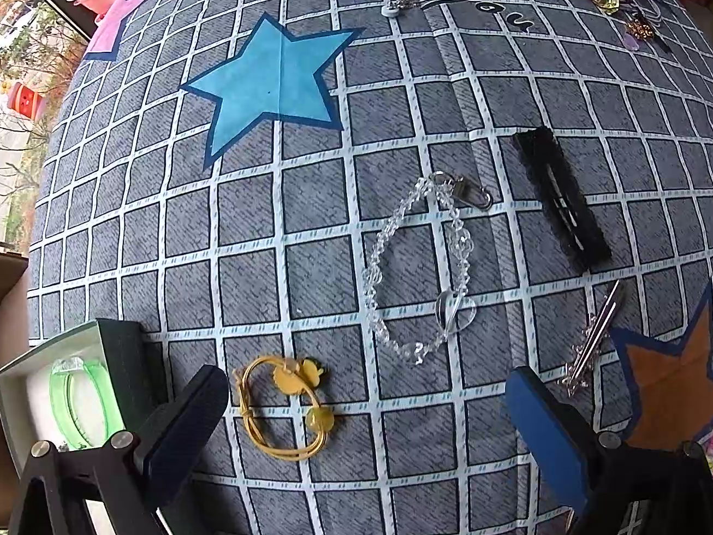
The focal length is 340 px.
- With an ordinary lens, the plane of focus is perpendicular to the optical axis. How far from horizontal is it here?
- 12°.
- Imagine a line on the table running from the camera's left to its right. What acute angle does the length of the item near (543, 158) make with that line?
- 71°.
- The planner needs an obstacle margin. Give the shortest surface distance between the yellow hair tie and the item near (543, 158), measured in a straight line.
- 134 millimeters.
